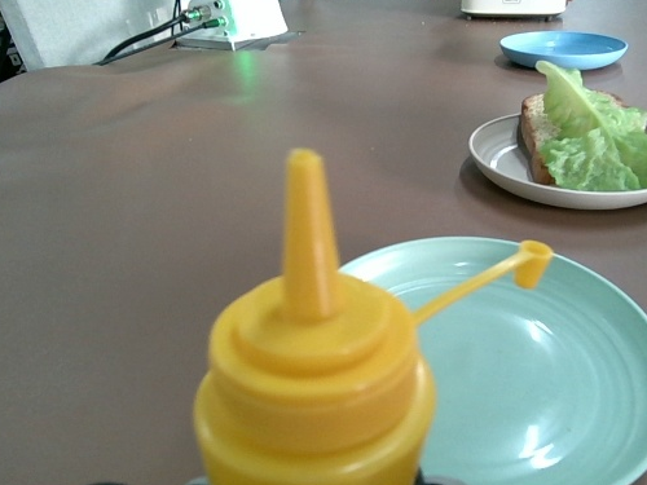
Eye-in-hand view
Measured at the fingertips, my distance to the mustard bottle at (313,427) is 3.2 in.
